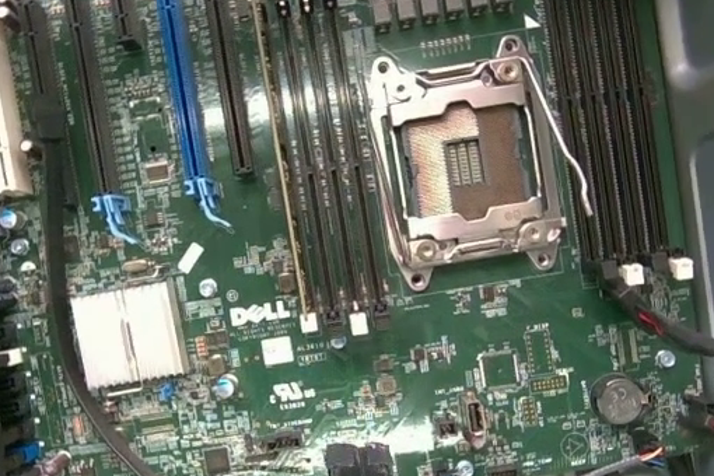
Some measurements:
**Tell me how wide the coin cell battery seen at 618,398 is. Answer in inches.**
About 1.0 inches.

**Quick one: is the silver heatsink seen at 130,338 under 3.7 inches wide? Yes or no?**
Yes

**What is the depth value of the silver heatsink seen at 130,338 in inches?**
Around 9.5 inches.

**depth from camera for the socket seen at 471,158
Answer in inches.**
Looks like 9.5 inches.

